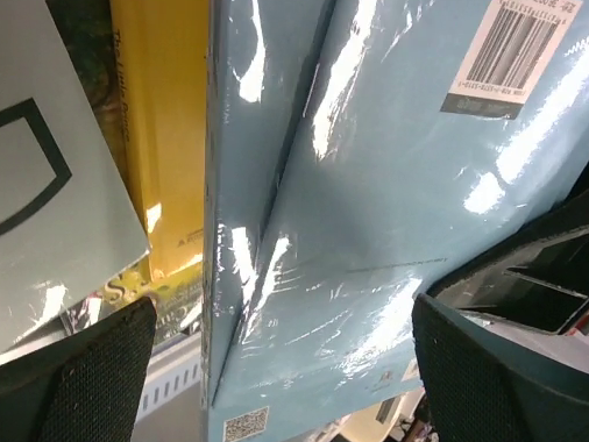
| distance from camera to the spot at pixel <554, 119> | 150 millimetres |
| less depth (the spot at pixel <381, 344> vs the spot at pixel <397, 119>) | the spot at pixel <397, 119> |
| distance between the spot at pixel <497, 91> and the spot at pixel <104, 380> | 129 millimetres |
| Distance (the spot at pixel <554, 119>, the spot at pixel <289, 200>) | 96 millimetres |
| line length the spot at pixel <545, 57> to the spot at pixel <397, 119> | 50 millimetres |
